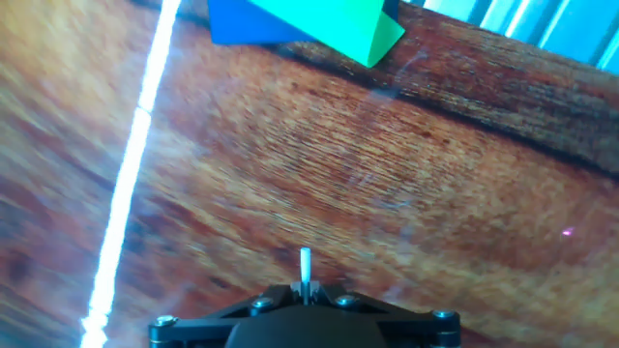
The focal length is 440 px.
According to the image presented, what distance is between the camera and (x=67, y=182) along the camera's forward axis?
16.10 inches

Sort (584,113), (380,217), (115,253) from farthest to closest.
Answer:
(115,253), (380,217), (584,113)

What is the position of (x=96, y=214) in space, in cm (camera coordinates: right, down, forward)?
(-20.3, 4.1, 41.1)

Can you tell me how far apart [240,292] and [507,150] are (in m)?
0.252

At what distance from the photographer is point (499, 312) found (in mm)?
338

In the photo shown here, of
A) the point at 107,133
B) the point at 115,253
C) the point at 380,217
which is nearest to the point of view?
the point at 380,217

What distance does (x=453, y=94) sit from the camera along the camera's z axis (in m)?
0.305

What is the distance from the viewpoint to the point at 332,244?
35.9 cm

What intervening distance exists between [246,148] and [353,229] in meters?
0.109

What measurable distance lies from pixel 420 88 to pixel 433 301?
0.168 metres

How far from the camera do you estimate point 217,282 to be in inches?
15.68

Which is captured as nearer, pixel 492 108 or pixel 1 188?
pixel 492 108

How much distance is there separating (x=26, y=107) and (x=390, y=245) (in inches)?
13.58

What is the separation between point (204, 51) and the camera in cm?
34.1

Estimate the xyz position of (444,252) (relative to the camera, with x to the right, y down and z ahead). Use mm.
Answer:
(101, 64, 337)

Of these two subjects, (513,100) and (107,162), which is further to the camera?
(107,162)

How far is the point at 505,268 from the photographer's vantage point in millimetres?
328

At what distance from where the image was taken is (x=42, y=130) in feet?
1.313

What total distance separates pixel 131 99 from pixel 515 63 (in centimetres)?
29.7

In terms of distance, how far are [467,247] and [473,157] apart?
0.232ft

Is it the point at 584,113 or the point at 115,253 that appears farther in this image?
the point at 115,253

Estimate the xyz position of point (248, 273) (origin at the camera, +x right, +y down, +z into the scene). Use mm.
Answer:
(-57, 91, 387)

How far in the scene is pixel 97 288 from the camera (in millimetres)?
437
